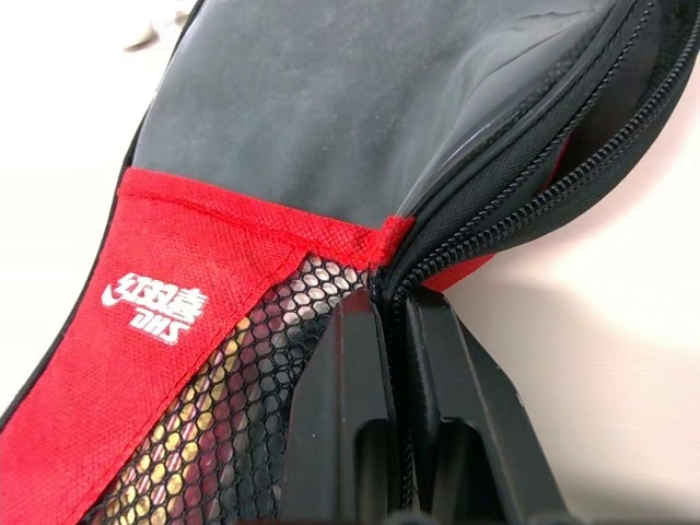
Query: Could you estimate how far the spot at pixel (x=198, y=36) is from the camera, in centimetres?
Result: Approximately 16.2 cm.
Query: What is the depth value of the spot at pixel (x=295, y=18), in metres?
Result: I'd say 0.151 m.
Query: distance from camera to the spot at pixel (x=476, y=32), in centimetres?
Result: 13.0 cm from the camera.
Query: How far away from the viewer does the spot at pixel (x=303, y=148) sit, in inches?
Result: Roughly 5.2 in.
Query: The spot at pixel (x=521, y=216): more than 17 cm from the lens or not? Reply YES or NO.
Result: NO
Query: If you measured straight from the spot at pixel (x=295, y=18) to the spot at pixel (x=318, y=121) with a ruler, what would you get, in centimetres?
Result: Somewhere around 4.6 cm.
